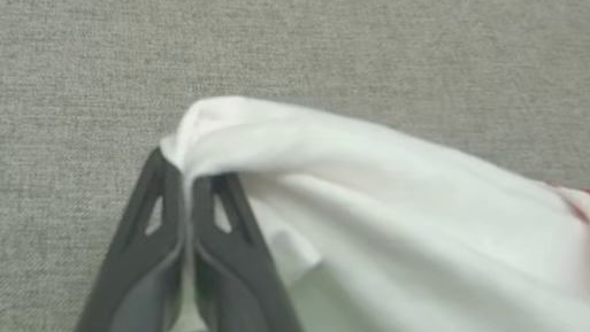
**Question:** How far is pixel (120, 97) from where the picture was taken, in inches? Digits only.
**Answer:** 6.5

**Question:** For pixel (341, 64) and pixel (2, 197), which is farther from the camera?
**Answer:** pixel (341, 64)

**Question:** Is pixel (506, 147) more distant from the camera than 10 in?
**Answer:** nope

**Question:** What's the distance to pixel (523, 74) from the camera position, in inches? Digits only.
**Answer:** 8.7

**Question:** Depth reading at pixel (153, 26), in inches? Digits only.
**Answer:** 7.2

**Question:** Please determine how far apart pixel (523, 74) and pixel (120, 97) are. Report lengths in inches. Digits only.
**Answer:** 5.7

